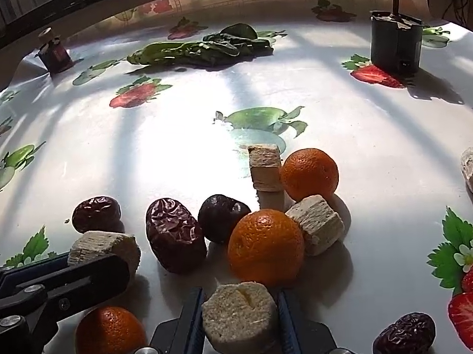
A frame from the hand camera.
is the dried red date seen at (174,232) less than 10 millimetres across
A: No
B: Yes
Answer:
A
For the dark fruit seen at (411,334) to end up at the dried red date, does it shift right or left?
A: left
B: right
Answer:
A
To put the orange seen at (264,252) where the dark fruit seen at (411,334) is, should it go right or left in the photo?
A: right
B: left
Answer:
A
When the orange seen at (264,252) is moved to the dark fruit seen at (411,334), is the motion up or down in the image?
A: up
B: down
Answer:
B
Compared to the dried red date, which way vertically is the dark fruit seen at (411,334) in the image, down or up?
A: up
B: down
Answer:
B
